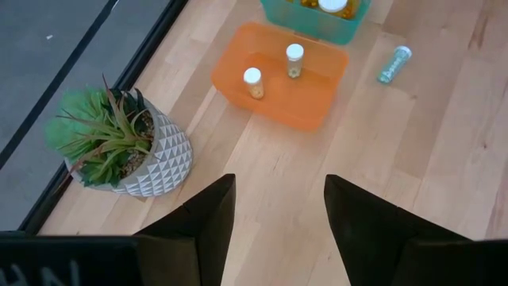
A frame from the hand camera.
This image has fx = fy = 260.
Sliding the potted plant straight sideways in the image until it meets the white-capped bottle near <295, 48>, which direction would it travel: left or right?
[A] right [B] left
A
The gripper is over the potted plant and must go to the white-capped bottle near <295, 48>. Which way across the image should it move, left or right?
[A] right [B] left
A
